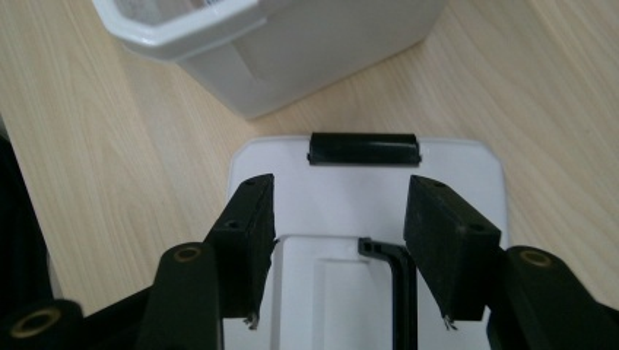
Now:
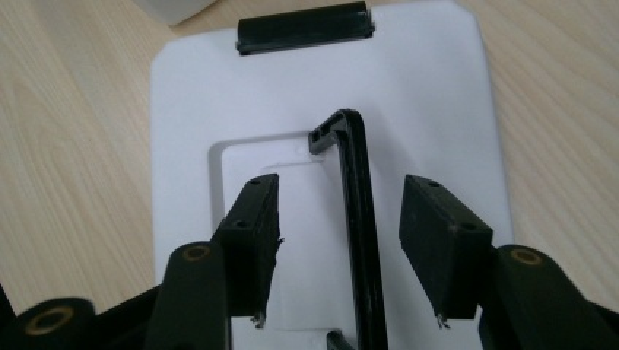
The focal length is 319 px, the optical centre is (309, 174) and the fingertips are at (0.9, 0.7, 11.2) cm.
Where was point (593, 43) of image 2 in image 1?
[589, 186]
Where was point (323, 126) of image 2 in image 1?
[375, 244]
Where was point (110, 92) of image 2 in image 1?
[186, 166]
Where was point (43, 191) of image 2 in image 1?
[117, 242]
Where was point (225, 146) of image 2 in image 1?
[287, 237]
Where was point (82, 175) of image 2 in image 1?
[153, 233]
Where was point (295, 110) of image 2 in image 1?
[350, 217]
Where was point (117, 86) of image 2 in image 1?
[193, 161]
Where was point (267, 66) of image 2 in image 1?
[332, 176]
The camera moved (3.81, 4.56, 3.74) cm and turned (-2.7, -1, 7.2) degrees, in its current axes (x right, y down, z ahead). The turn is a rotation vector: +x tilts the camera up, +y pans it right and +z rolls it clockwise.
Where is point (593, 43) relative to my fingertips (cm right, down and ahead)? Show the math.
Match in image 1: (589, 186)
Lens distortion: small
Without the rotation = (589, 186) rotated by (2.7, 1, -7.2) degrees = (598, 135)
Parallax in y = 135 − 43 = 92 px
Pixels from centre = 135 − 174 = -39 px
Depth = (focal length × move down − pixels from centre × move ahead) / parallax = (319 × 4.56 − (-39) × 3.74) / 92 = (1454.64 − (-145.86)) / 92 = 1600.5 / 92 = 17.4 cm
Right of the camera ≈ 15.7 cm
Down from the camera ≈ -7.3 cm
Offset = (right, down, depth) − fingertips = (15.7, -7.3, 17.4) − (0.9, 0.7, 11.2) = (14.8, -8.0, 6.2) cm
If I closed now, would that point be between the fingertips? no
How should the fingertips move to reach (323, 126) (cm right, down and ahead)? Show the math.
Match in image 1: (375, 244)
Lens distortion: small
Without the rotation = (375, 244) rotated by (2.7, 1, -7.2) degrees = (388, 220)
Parallax in y = 220 − 126 = 94 px
Pixels from centre = 220 − 174 = 46 px
Depth = (focal length × move down − pixels from centre × move ahead) / parallax = (319 × 4.56 − 46 × 3.74) / 94 = (1454.64 − 172.04) / 94 = 1282.6 / 94 = 13.6 cm
Right of the camera = (x − centre x) × depth / focal length = (323 − 309) × 13.6 / 319 = 0.6 cm
Down from the camera = (y − centre y) × depth / focal length = (126 − 174) × 13.6 / 319 = -2.0 cm
Offset = (right, down, depth) − fingertips = (0.6, -2.0, 13.6) − (0.9, 0.7, 11.2) = (-0.3, -2.7, 2.4) cm
If I closed now, would that point be between the fingertips? no
